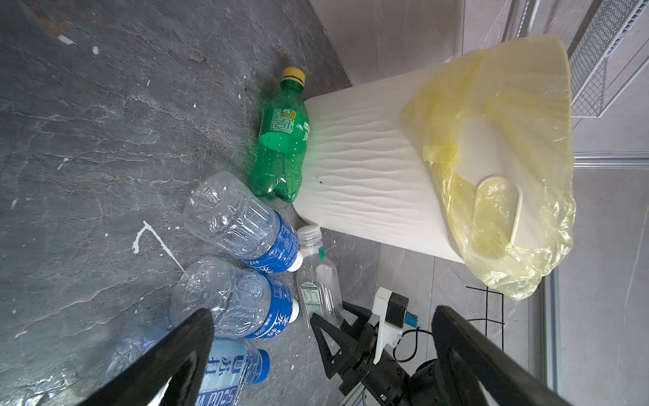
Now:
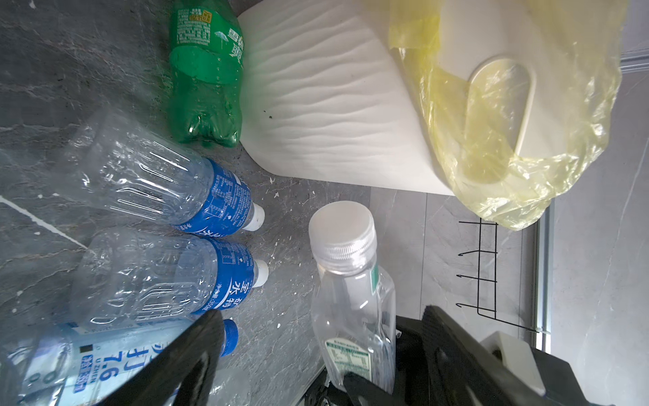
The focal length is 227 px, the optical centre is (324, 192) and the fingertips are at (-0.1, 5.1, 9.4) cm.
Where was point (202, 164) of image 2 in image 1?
[273, 215]
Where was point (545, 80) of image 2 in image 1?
[528, 196]
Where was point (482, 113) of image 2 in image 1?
[486, 209]
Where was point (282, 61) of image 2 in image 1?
[337, 146]
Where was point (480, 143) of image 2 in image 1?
[485, 229]
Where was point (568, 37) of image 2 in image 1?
[540, 175]
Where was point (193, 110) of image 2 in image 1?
[273, 176]
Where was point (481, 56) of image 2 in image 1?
[485, 173]
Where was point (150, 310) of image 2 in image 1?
[225, 326]
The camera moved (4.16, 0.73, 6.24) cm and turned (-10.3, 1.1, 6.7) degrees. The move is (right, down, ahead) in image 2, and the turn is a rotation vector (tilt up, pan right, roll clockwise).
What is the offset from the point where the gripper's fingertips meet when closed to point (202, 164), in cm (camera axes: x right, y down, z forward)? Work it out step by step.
Match in image 1: (273, 215)
Lens distortion: small
With the camera's turn undone = (273, 215) rotated by (10.3, -1.1, -6.7) degrees = (269, 180)
Disparity in x = 269 - 202 = 67 px
Pixels from centre = 269 - 324 = -55 px
Depth = (focal length * move right - pixels from centre * move ahead) / disparity = (227 * 4.16 - (-55) * 6.24) / 67 = (944.32 - (-343.2)) / 67 = 1287.52 / 67 = 19.2 cm
Right of the camera: about -10.3 cm
Down from the camera: about -2.2 cm
Offset = (right, down, depth) - fingertips = (-10.3, -2.2, 19.2) - (-0.1, 5.1, 9.4) = (-10.2, -7.3, 9.8) cm
Between the fingers? no
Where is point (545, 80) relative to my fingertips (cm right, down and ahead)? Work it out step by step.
Match in image 1: (528, 196)
Lens distortion: small, but non-square pixels can throw off triangulation
Depth: about 12.3 cm
Right of the camera: about 12.1 cm
Down from the camera: about -5.7 cm
Offset = (right, down, depth) - fingertips = (12.1, -5.7, 12.3) - (-0.1, 5.1, 9.4) = (12.2, -10.8, 2.9) cm
Between the fingers? no
